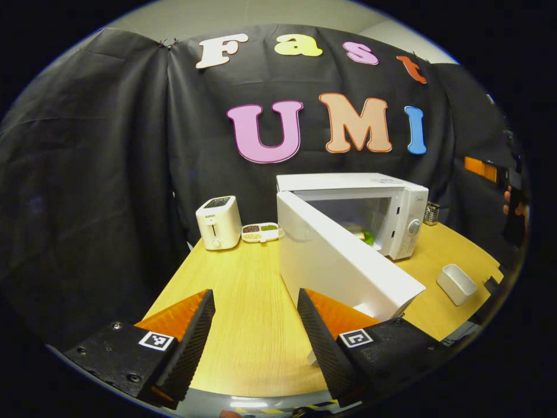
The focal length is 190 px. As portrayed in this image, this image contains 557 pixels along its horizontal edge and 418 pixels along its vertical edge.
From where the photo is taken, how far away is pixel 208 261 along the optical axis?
54.4 cm

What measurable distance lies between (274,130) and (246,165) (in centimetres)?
21.0

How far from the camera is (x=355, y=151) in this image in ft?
2.425

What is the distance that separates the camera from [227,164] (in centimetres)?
77.4

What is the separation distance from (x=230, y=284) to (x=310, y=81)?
0.938 m

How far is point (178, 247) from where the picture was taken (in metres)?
0.767

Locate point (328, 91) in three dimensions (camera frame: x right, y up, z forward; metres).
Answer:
(0.246, 0.588, 0.648)

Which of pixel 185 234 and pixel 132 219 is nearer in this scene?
pixel 132 219

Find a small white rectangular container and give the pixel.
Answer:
(456, 284)

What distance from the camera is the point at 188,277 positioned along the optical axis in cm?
45.3

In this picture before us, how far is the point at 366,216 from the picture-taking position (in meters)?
0.583

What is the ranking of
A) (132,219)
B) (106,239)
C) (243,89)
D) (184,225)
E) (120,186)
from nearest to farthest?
(106,239)
(120,186)
(132,219)
(243,89)
(184,225)

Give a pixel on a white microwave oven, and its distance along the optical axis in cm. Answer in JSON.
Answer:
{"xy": [403, 209], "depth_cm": 42.3}

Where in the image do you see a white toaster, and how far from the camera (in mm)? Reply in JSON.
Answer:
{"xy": [218, 223], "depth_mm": 582}

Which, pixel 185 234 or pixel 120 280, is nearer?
pixel 120 280

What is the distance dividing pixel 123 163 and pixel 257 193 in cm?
56.9

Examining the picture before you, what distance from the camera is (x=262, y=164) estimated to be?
781 mm

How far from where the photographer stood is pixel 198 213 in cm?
57.6

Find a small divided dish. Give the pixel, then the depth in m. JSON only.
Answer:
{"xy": [261, 232], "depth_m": 0.720}

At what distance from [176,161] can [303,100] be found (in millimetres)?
639

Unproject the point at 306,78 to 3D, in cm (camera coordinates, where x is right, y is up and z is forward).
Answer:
(15.1, 66.0, 63.1)

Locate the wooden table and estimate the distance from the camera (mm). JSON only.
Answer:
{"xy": [241, 325], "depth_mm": 303}
